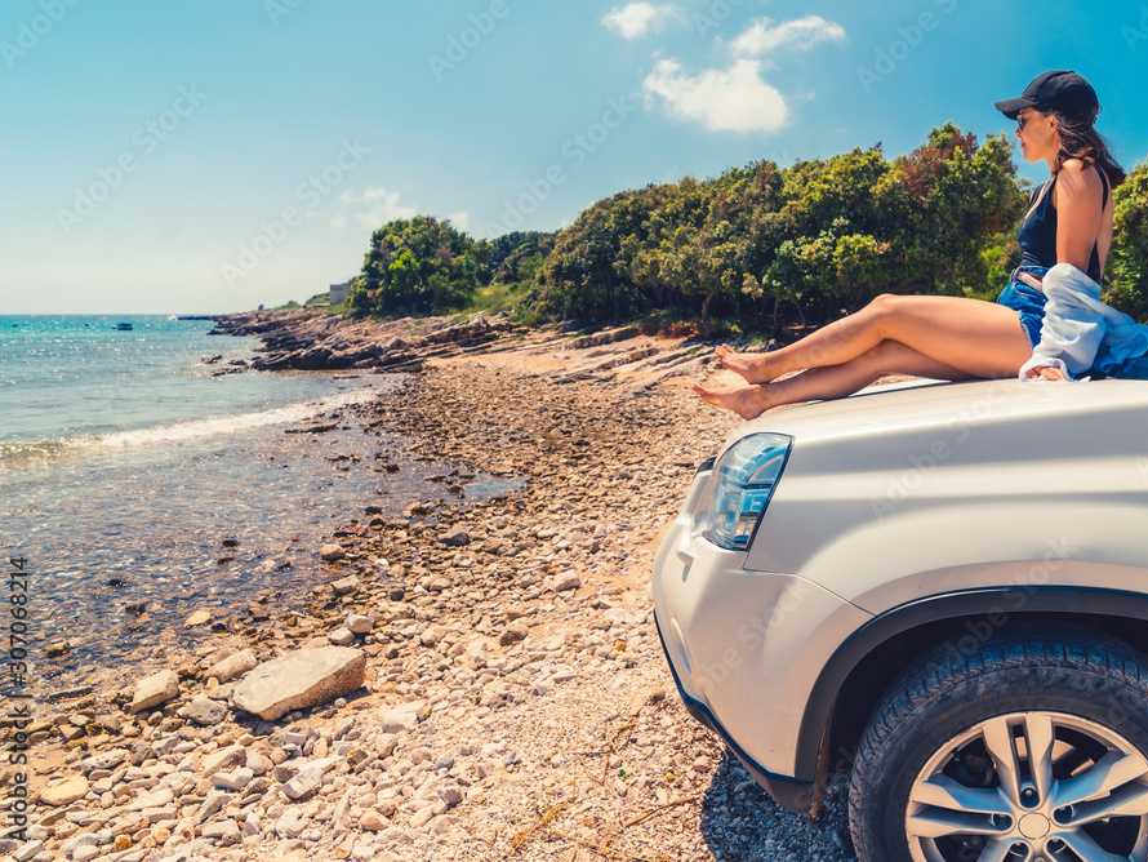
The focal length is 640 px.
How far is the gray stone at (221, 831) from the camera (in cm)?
306.1
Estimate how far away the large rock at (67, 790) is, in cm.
357.2
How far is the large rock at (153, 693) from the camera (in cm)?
452.7
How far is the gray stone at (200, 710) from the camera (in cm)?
431.2
